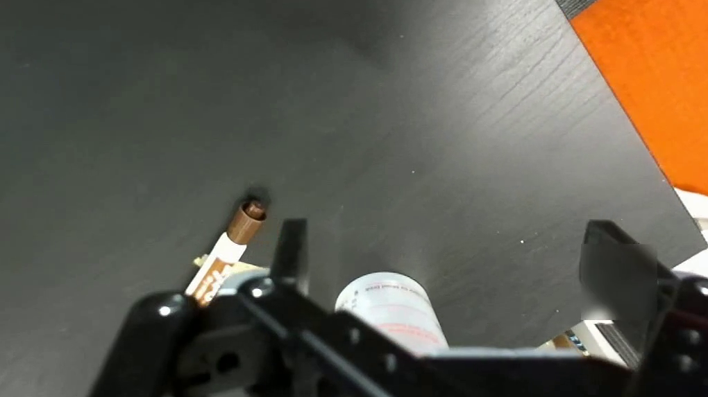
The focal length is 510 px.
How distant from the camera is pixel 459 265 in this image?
0.35m

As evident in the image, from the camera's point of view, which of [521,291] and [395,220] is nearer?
[395,220]

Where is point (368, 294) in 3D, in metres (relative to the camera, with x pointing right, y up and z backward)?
(0.009, -0.062, -0.331)

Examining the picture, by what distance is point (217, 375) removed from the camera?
115mm

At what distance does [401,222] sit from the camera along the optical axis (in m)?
0.33

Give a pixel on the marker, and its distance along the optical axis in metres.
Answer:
(225, 252), 0.319 metres

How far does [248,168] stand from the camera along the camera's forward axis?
1.017 feet

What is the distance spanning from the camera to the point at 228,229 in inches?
12.55

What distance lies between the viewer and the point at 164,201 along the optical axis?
0.32 metres

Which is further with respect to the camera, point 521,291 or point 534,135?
point 521,291

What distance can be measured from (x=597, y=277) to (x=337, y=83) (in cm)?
18.1

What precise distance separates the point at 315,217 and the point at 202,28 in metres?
0.13

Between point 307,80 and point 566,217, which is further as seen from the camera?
point 566,217

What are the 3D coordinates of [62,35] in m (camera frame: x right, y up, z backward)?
(-0.156, 0.087, -0.268)

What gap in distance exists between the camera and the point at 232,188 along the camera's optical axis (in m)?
0.32

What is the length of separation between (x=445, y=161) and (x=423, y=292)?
3.81 inches

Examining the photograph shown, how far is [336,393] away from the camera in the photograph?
0.10 m

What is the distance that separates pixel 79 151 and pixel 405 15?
0.20 m
